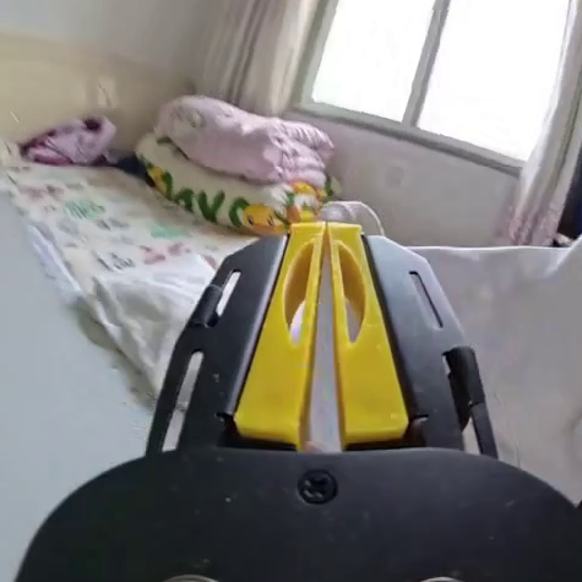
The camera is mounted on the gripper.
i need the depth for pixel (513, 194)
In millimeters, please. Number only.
1419

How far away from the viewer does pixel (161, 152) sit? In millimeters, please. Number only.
1756

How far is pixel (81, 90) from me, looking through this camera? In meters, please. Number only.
1.775

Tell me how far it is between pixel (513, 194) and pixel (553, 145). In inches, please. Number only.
13.5

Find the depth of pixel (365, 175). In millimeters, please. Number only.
1861

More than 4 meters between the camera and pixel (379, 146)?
No

